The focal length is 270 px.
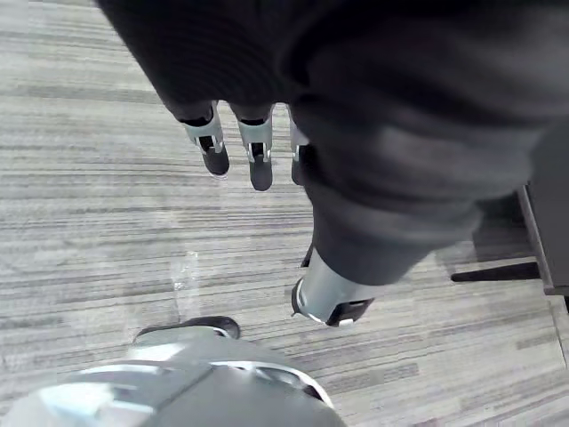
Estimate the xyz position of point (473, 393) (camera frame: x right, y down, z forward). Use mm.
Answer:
(461, 432, 678)

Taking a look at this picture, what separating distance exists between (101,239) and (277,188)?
0.37 metres

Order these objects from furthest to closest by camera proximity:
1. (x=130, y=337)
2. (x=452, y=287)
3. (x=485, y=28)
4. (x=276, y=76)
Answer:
(x=452, y=287) > (x=130, y=337) > (x=276, y=76) > (x=485, y=28)

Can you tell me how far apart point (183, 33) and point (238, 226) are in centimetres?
53.4

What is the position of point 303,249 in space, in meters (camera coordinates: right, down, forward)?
(0.029, 0.063, 0.619)

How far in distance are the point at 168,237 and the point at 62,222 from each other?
186mm

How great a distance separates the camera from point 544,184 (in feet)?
1.80

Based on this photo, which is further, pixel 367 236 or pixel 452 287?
pixel 452 287

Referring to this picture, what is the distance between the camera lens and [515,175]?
0.07 meters

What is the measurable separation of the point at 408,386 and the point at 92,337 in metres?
0.69

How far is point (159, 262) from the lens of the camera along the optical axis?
53.5cm

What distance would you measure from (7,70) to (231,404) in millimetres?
738

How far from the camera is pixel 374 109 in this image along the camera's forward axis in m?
0.06

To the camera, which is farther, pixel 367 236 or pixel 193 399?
pixel 193 399

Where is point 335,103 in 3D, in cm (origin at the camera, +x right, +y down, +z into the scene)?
(1.1, -2.9, 6.6)

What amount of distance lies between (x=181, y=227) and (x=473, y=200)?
55.9cm

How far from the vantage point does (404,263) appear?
0.331 feet

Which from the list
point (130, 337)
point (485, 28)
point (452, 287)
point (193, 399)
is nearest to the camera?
point (485, 28)

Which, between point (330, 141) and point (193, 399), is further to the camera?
point (193, 399)

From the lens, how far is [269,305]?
0.58 metres

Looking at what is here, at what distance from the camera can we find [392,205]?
7.6cm

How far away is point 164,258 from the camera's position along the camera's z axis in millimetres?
539

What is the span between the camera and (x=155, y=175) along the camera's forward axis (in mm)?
564
